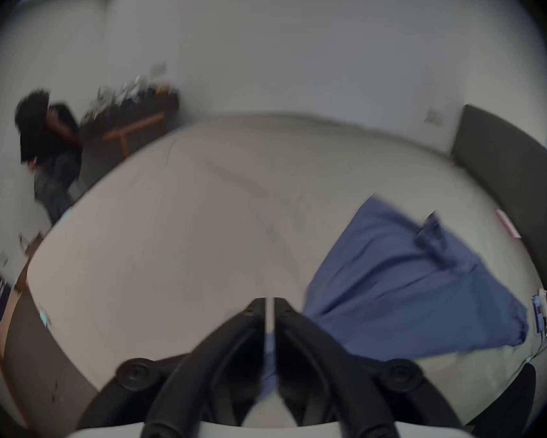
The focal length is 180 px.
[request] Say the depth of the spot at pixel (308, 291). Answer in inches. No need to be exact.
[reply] 10 inches
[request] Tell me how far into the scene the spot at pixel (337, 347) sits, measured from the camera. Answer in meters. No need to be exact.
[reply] 0.06 meters
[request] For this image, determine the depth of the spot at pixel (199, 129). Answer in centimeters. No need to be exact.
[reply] 89 centimeters
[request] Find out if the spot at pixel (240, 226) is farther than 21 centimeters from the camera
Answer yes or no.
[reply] yes
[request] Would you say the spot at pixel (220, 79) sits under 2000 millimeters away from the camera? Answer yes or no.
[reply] yes
